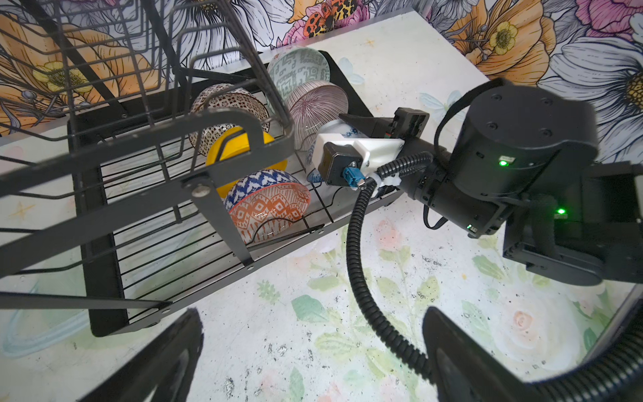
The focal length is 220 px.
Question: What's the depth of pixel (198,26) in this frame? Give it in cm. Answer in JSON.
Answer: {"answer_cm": 40.6}

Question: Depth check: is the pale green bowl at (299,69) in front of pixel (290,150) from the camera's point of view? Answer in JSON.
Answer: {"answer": false}

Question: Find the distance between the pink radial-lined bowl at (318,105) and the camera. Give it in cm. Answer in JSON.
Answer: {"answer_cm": 38.7}

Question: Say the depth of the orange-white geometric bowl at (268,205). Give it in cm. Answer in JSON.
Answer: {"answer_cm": 33.8}

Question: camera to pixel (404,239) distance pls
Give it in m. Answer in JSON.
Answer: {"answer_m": 0.363}

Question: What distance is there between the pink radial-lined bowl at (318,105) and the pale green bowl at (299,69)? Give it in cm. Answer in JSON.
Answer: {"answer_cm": 7.7}

